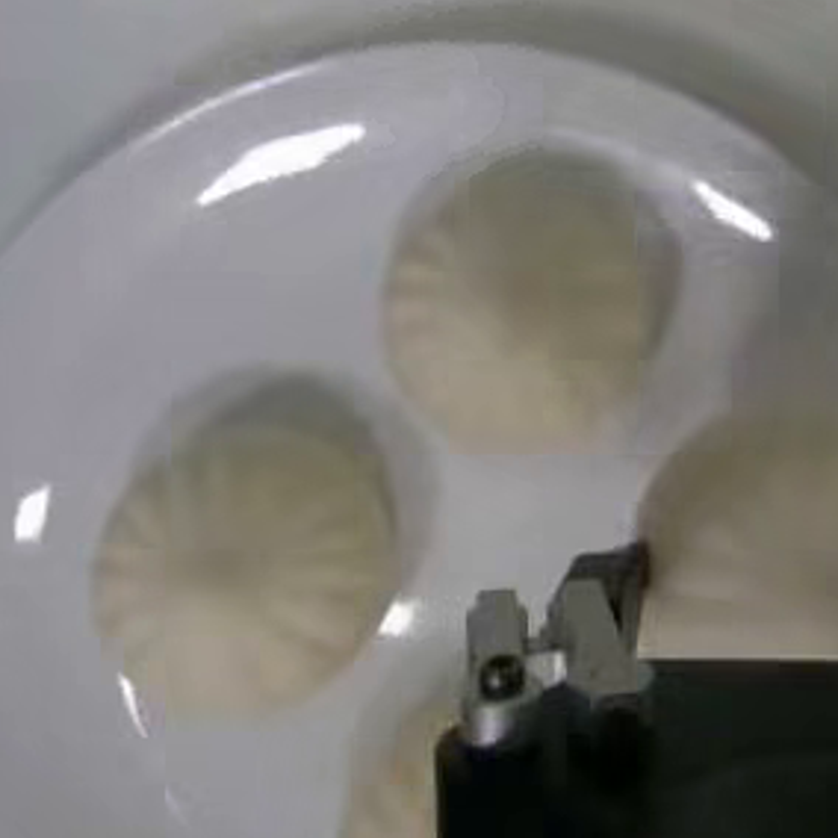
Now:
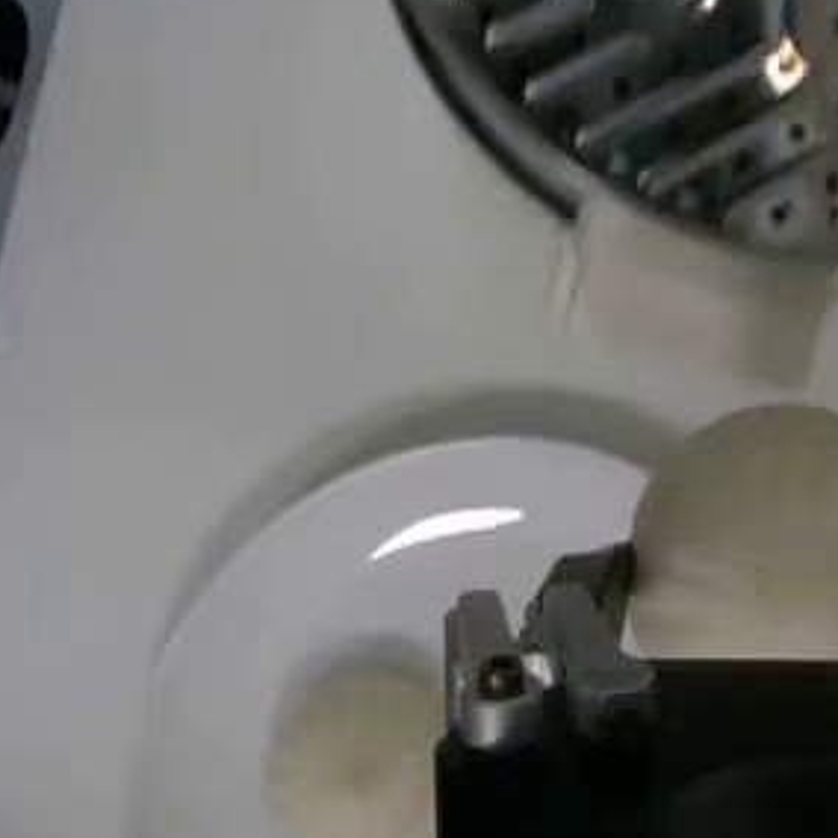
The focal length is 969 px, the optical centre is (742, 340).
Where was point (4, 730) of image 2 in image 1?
out of view
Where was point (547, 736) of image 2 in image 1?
on the gripper
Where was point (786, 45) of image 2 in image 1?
out of view
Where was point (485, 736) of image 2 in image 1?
on the gripper
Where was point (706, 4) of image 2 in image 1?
out of view
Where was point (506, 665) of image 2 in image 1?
on the gripper
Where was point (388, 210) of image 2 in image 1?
out of view
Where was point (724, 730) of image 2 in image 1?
on the gripper
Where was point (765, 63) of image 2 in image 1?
out of view
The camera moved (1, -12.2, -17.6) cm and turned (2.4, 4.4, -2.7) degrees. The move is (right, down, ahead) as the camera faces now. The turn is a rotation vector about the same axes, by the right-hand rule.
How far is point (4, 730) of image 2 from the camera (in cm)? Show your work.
In image 1: out of view, so can't triangulate
Depth ~ 42.4 cm
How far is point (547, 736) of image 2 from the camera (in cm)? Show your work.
In image 1: it moves with the camera, so can't triangulate
Depth ~ 14.4 cm
